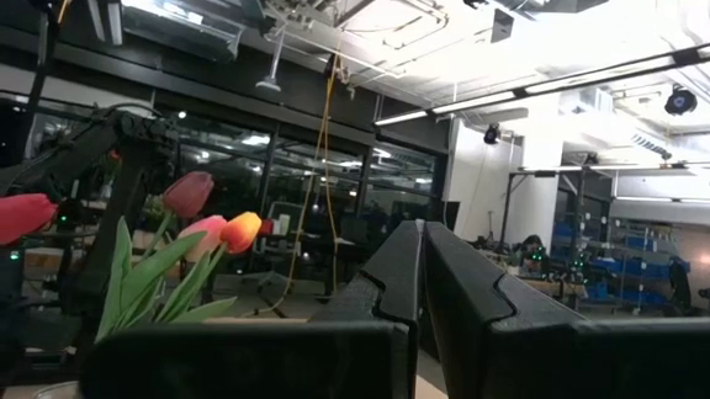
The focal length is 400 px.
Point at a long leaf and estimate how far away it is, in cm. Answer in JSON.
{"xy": [121, 257], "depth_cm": 34.6}
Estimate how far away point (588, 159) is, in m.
5.097
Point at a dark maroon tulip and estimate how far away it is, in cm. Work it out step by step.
Position in the image: (187, 193)
Opposite edges: (174, 212), (204, 172)
Size in the image = sqrt((204 - 174)^2 + (212 - 172)^2) = 50 px
Actual size: about 4.7 cm
Distance from the camera = focal length * actual size / size in the image = 400 * 4.7 / 50 = 37.6 cm
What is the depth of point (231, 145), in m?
4.587
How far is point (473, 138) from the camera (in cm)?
521.5
